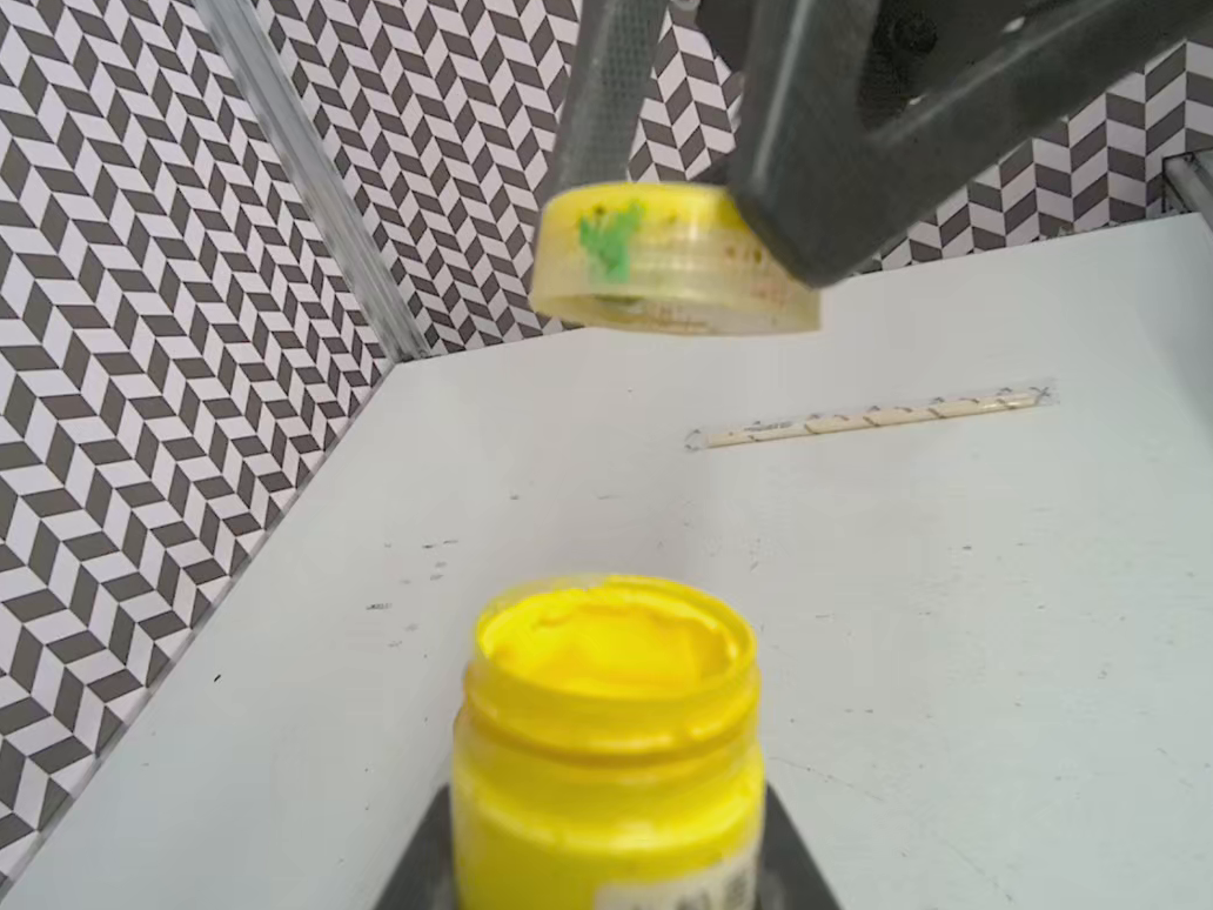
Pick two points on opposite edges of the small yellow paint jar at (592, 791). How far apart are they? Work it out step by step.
True span: about 3.2 cm
Opposite edges: (451, 791), (763, 791)
Span in the image = 763 - 451 = 312 px
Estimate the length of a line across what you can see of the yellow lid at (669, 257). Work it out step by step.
True span: about 2.7 cm
Opposite edges: (536, 254), (775, 260)
Span in the image = sqrt((775 - 536)^2 + (260 - 254)^2) = 239 px
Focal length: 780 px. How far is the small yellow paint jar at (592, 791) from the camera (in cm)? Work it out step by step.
Distance = focal length * true span / span in the image = 780 * 3.2 / 312 = 8.0 cm
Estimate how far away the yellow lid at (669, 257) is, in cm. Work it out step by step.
Distance = focal length * true span / span in the image = 780 * 2.7 / 239 = 8.8 cm
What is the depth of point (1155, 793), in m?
0.284
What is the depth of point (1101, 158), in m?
0.581
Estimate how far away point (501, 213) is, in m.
0.762
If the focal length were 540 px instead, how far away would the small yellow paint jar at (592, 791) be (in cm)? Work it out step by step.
Distance = focal length * true span / span in the image = 540 * 3.2 / 312 = 5.5 cm
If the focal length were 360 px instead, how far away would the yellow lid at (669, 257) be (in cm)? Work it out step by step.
Distance = focal length * true span / span in the image = 360 * 2.7 / 239 = 4.1 cm
